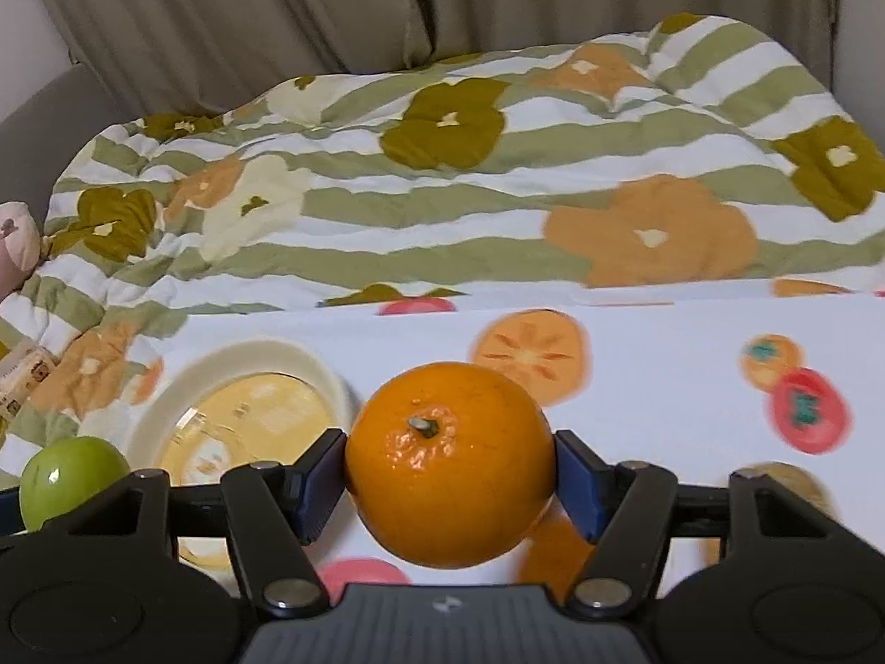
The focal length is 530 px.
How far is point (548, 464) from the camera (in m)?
0.122
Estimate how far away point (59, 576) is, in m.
0.049
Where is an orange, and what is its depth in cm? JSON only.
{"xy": [450, 465], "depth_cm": 11.2}
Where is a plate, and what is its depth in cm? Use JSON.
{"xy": [252, 374], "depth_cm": 40.7}
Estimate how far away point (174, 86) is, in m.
1.402
